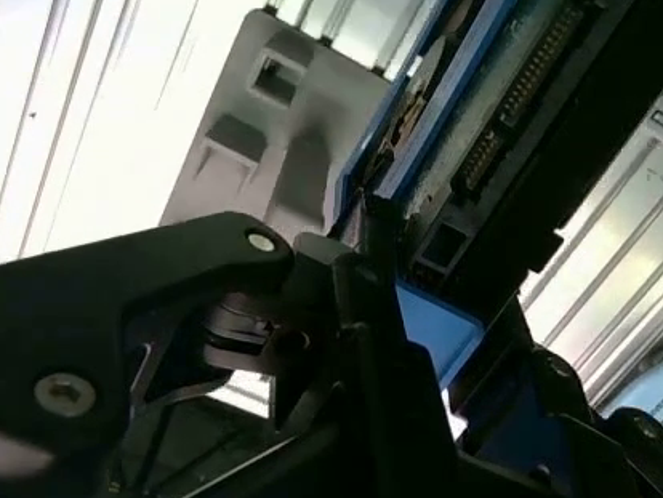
| deeper object, pixel (282, 311) vs pixel (329, 170) | Pixel (329, 170) |
| distance camera to pixel (173, 84) | 0.456 m |
| depth to pixel (370, 111) | 0.451 m |
| nearer the camera, pixel (36, 409) or pixel (279, 199) | Pixel (36, 409) |
| line length pixel (36, 409) to pixel (282, 311) | 0.048 m |
| distance from camera to pixel (289, 449) | 0.078 m |
